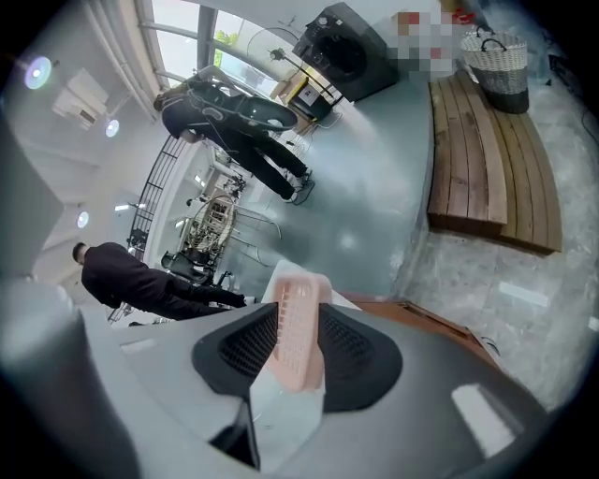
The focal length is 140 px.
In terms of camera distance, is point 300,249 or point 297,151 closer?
point 300,249

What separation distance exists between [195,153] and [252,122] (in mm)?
5087

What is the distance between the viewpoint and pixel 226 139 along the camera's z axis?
0.915m

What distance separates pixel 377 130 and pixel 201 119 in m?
1.274

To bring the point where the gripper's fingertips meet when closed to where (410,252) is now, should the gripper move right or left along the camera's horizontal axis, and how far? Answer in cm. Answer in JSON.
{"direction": "right", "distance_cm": 45.9}

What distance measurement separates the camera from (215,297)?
1087mm

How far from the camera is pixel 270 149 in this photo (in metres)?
1.114

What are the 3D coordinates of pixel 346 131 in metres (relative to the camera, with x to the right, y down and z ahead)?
(0.462, -0.946, 1.095)

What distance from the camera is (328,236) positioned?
2.792 ft

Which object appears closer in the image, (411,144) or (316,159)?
(411,144)

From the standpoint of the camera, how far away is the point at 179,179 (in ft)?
13.113

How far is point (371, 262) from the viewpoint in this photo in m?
0.578

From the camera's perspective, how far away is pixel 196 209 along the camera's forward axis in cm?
183.8

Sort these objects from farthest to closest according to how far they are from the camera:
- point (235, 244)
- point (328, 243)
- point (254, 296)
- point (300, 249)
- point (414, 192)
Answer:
point (235, 244) → point (254, 296) → point (300, 249) → point (328, 243) → point (414, 192)

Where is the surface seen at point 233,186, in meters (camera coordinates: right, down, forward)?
(-3.184, -2.410, 6.632)

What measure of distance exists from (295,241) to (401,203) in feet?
2.525

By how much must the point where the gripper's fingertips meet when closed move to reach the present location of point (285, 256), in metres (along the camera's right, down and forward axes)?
(-0.079, 0.131, 1.032)

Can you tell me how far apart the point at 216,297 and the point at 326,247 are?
3.380 ft

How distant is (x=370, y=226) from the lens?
2.119ft

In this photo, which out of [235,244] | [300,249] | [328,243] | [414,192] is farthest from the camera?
[235,244]

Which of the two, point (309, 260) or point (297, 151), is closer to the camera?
point (309, 260)

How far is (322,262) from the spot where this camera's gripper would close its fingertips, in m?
0.731

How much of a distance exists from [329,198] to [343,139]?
0.634 m

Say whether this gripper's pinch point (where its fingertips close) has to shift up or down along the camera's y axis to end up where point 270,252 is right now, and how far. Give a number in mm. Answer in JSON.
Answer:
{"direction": "down", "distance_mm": 125}

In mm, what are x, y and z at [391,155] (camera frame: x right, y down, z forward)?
(540, -446, 655)

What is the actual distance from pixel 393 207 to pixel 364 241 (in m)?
0.213

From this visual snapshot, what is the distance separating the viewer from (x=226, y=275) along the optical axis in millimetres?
2347
